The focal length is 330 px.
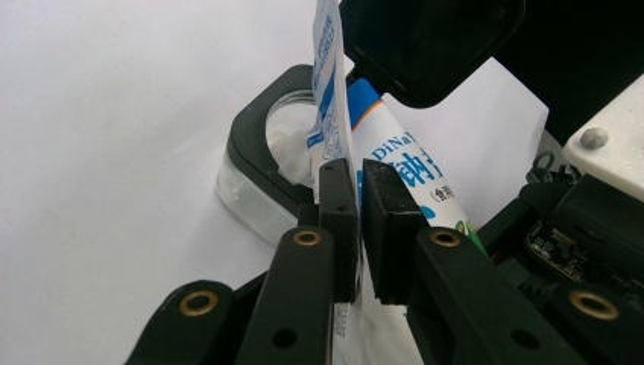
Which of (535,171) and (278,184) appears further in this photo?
(535,171)

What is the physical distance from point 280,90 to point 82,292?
0.149m

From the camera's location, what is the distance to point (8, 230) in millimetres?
171

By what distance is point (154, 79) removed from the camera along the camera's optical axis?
23.0cm

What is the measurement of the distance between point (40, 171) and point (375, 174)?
196 mm

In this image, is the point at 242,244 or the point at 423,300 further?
the point at 242,244

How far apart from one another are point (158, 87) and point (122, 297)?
0.456ft

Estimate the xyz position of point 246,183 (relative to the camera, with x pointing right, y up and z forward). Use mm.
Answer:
(-38, 0, 166)

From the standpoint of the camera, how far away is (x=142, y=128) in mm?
215

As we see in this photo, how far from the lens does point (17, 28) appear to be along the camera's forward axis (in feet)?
0.684

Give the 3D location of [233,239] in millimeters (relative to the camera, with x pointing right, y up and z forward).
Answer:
(-57, -36, 212)

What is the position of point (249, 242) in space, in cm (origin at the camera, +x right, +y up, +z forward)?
(-4.7, -3.9, 21.5)

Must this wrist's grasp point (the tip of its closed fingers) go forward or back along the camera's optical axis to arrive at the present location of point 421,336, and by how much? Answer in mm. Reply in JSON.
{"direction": "back", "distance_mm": 38}

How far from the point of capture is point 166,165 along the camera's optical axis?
0.213 meters

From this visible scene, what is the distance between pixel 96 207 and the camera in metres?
0.189

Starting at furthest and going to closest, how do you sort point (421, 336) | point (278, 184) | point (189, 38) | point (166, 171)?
point (189, 38), point (166, 171), point (278, 184), point (421, 336)

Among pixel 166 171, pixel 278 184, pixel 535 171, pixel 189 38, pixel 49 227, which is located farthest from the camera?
pixel 535 171

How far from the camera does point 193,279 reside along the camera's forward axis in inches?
7.68

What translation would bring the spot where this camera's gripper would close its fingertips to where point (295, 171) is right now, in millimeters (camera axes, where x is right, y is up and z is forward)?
(-22, 7, 45)

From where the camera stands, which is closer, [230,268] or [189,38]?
[230,268]

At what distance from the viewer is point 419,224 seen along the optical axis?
8.0 cm

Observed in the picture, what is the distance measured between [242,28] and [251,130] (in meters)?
0.165

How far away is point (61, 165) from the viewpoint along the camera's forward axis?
0.624 feet

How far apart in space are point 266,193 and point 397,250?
9.1cm

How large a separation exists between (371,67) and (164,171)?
0.143 metres

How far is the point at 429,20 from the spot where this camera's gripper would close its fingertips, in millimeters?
99

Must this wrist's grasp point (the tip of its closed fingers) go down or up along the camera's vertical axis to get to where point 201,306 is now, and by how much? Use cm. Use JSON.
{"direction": "down", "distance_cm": 2.1}
